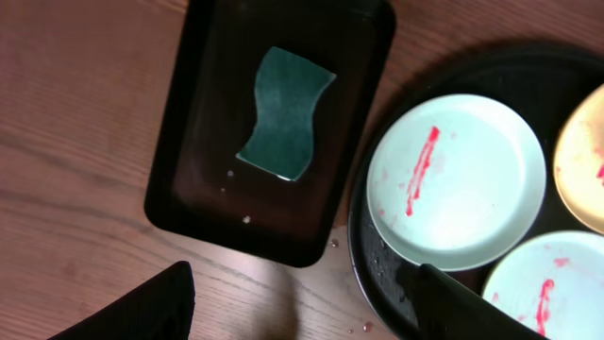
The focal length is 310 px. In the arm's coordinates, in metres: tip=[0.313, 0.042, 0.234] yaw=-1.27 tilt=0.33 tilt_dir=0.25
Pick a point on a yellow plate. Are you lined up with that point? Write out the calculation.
Yellow plate: pixel (579, 147)
Where the gripper would land: (299, 176)
Error right in the picture ≈ 0.292 m
Error up in the picture ≈ 0.030 m
Picture right, in the arm's axes = (cos(yaw), sin(yaw)) = (cos(-1.27), sin(-1.27)) = (0.296, -0.955)
Picture up, in the arm's axes = (-sin(yaw), cos(yaw)) = (0.955, 0.296)
Move = error right × picture right + error up × picture up = 0.292 × (0.296, -0.955) + 0.030 × (0.955, 0.296) = (0.115, -0.270) m
New position = tip + move = (0.313, 0.042) + (0.115, -0.270) = (0.428, -0.228) m
Distance to move = √(0.115² + (-0.270)²) = 0.293 m
Lined up (within 0.02 m)? 0.293 ≥ 0.02, so no
